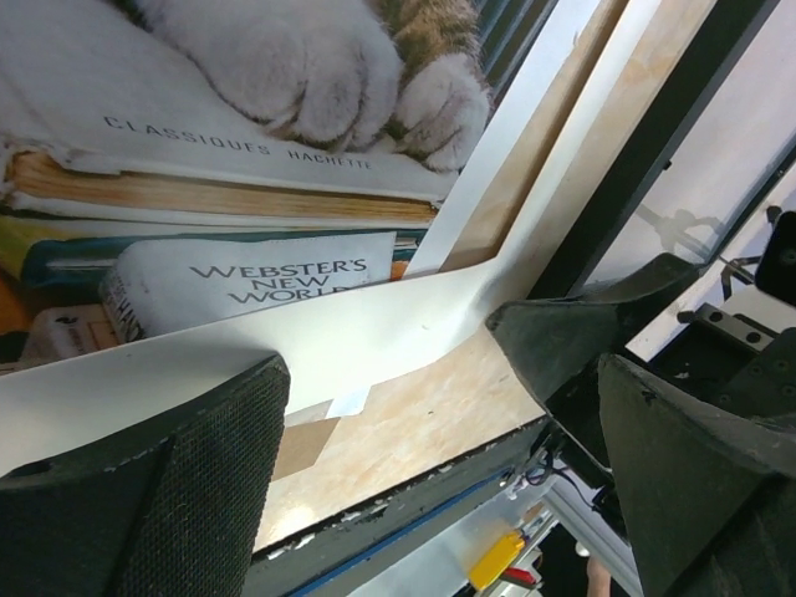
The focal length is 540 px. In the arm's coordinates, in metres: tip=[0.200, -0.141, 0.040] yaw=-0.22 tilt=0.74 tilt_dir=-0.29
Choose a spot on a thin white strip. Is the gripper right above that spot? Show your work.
Thin white strip: at (356, 336)
Where the gripper would land: (372, 303)
Offset right in the image ≈ -0.008 m
Offset up in the image ≈ -0.011 m
Image right, in the arm's axes = (cos(yaw), sin(yaw)) = (cos(-0.22), sin(-0.22)) = (0.976, -0.218)
Image up, in the arm's axes = (-sin(yaw), cos(yaw)) = (0.218, 0.976)
Move = offset right × image right + offset up × image up = -0.008 × (0.976, -0.218) + (-0.011) × (0.218, 0.976) = (-0.010, -0.009) m
New position = tip + move = (0.200, -0.141) + (-0.010, -0.009) = (0.190, -0.150) m
Distance to move = √((-0.010)² + (-0.009)²) = 0.013 m
Lined up (within 0.02 m)? 0.013 < 0.02, so yes
